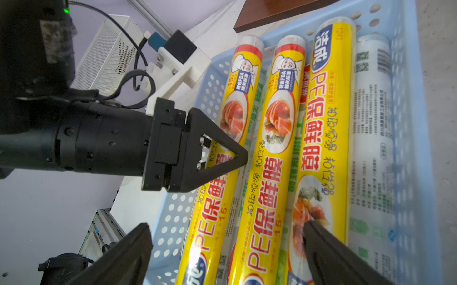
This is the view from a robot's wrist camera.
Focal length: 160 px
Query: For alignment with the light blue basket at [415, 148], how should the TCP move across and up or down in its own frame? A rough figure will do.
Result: 5 inches right / 2 inches up
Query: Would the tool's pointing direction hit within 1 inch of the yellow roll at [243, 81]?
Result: no
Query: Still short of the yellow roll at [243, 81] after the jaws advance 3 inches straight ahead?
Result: yes
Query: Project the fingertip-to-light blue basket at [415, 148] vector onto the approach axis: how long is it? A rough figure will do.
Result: 1 inch
